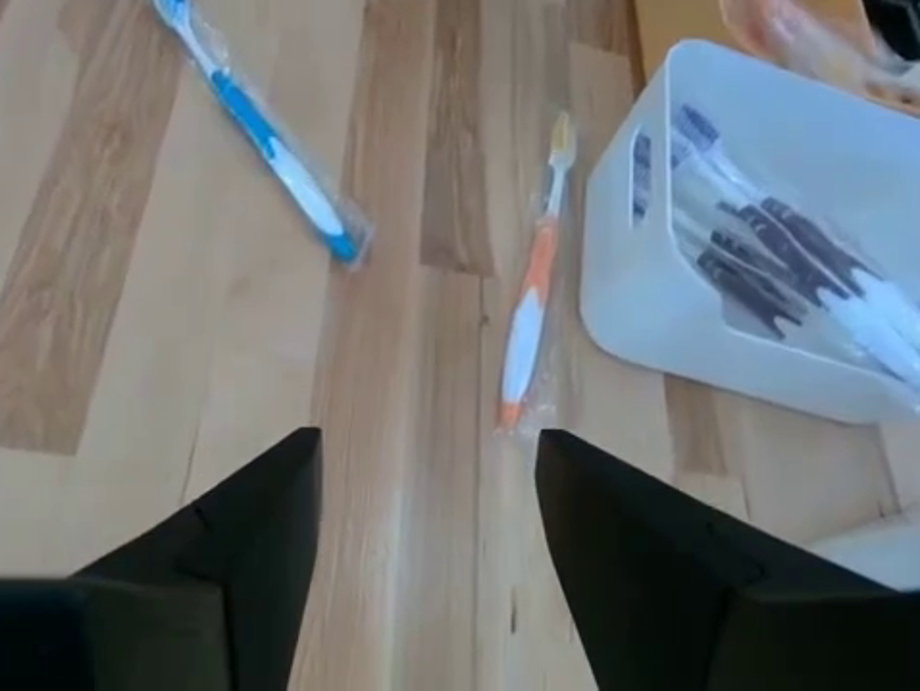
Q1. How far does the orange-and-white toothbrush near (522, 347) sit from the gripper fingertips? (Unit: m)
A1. Distance is 0.198 meters.

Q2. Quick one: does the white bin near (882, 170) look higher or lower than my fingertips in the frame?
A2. The white bin near (882, 170) is higher in the frame.

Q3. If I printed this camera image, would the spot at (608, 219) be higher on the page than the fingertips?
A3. Yes.

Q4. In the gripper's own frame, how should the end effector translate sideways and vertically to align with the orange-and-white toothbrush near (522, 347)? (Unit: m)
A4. It's 0.061 meters to the right and 0.049 meters down in the gripper's frame.

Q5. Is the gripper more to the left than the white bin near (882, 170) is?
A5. yes

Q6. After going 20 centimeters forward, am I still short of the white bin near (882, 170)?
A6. yes

